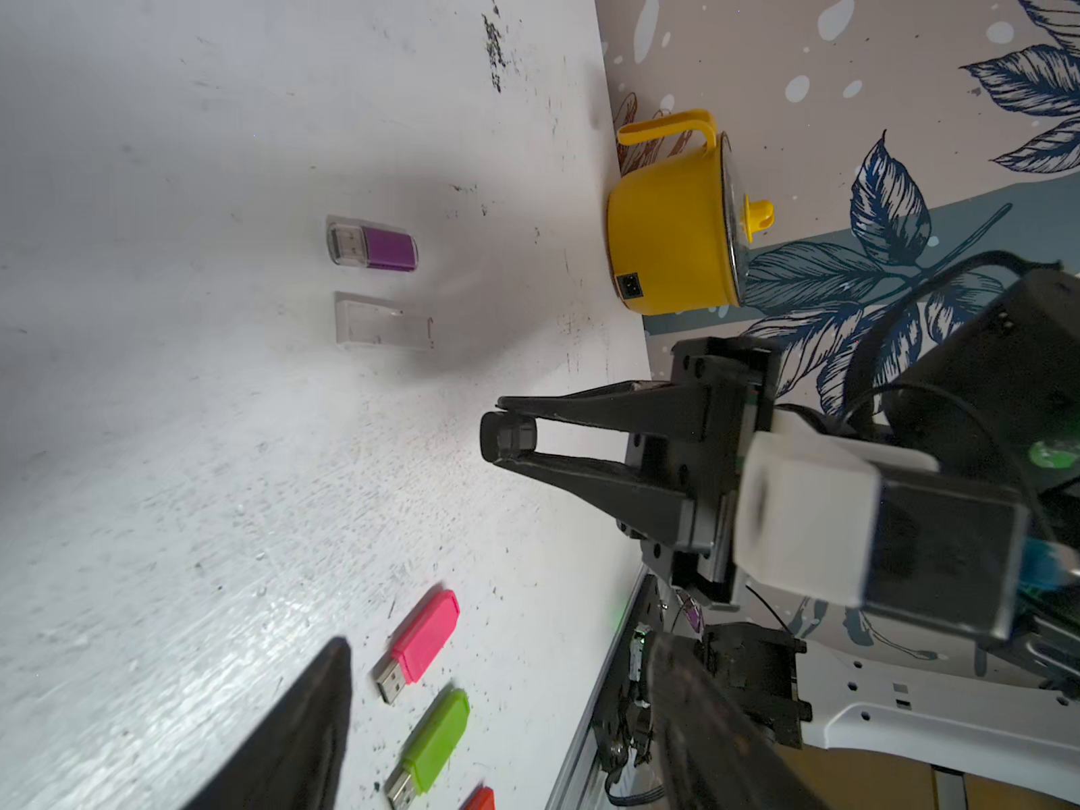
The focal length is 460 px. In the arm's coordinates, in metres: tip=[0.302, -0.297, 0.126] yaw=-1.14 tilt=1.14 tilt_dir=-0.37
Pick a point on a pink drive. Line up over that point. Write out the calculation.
Pink drive: at (418, 645)
Going straight down, the gripper lands at: (222, 597)
Error right in the image ≈ 0.091 m
Error up in the image ≈ -0.033 m
Image right, in the arm's axes = (cos(yaw), sin(yaw)) = (cos(-1.14), sin(-1.14)) = (0.418, -0.909)
Image up, in the arm's axes = (-sin(yaw), cos(yaw)) = (0.909, 0.418)
Move = error right * image right + error up * image up = 0.091 * (0.418, -0.909) + (-0.033) * (0.909, 0.418) = (0.008, -0.097) m
New position = tip + move = (0.302, -0.297) + (0.008, -0.097) = (0.310, -0.394) m
Distance to move = sqrt(0.008^2 + (-0.097)^2) = 0.097 m
Lined up before the move (within 0.02 m)? 0.097 >= 0.02, so no
